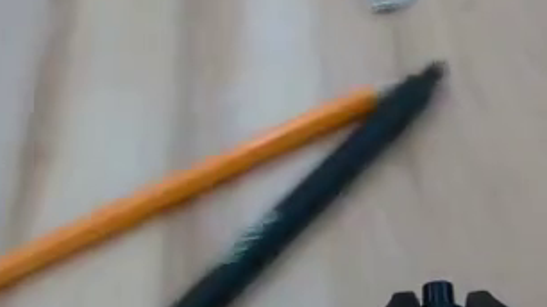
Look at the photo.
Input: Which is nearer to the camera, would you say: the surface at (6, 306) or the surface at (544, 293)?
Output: surface at (544, 293)
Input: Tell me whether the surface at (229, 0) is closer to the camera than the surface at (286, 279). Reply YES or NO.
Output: NO
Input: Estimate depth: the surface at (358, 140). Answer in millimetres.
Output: 162
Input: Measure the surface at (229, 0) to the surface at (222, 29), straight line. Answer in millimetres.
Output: 13
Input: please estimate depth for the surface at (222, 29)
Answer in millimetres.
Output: 202
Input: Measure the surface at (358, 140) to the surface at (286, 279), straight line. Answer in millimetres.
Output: 43
